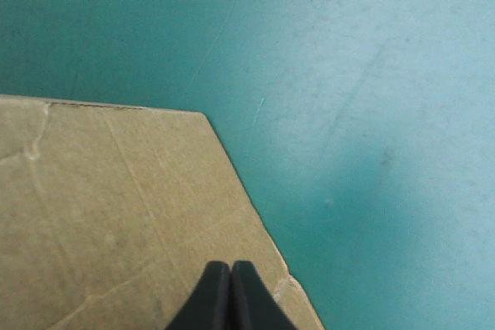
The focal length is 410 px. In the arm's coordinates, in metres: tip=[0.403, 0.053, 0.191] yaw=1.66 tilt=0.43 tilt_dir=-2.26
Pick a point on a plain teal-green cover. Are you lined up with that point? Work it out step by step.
Plain teal-green cover: pixel (350, 109)
Going straight down, the gripper lands at: (291, 228)
Gap right in the image ≈ 0.028 m
Gap up in the image ≈ 0.065 m
Image right, in the arm's axes = (cos(yaw), sin(yaw)) = (cos(1.66), sin(1.66)) = (-0.089, 0.996)
Image up, in the arm's axes = (-sin(yaw), cos(yaw)) = (-0.996, -0.089)
Move = gap right · image right + gap up · image up = 0.028 · (-0.089, 0.996) + 0.065 · (-0.996, -0.089) = (-0.067, 0.022) m
New position = tip + move = (0.403, 0.053) + (-0.067, 0.022) = (0.336, 0.075) m
Length of the move = √((-0.067)² + 0.022²) = 0.071 m
Lined up (within 0.02 m)? 0.071 ≥ 0.02, so no
